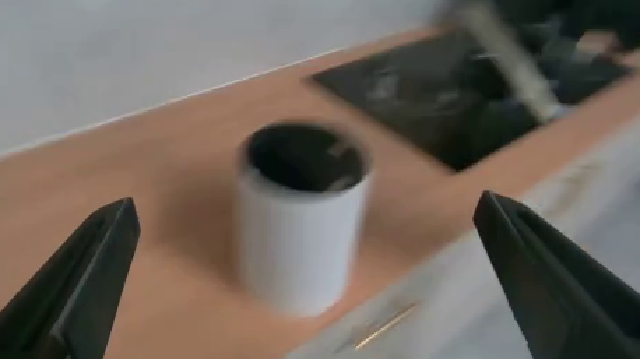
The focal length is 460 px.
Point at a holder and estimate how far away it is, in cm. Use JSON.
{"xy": [302, 253], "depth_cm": 48.9}
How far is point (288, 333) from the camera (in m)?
0.563
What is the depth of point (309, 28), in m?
1.073
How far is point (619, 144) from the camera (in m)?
1.005
